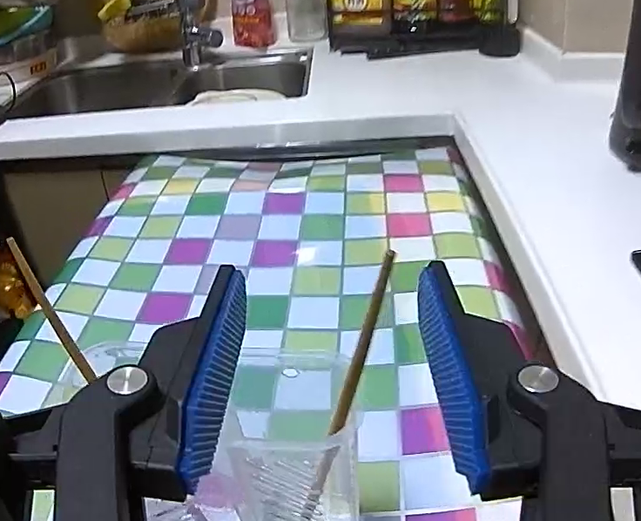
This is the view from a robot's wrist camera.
deeper object, the spot at <516, 447> vs the checkered cloth at <331, 225>	The checkered cloth at <331, 225>.
deeper object, the spot at <12, 384> vs the spot at <304, 20>	The spot at <304, 20>.
deeper object, the spot at <83, 50> vs the spot at <573, 95>	The spot at <83, 50>.
deeper object, the spot at <511, 98> vs the spot at <125, 211>	The spot at <511, 98>.
d(the checkered cloth at <331, 225>, the spot at <304, 20>)	773 mm.
Euclidean distance the spot at <573, 95> to the spot at <12, 384>	905 mm.
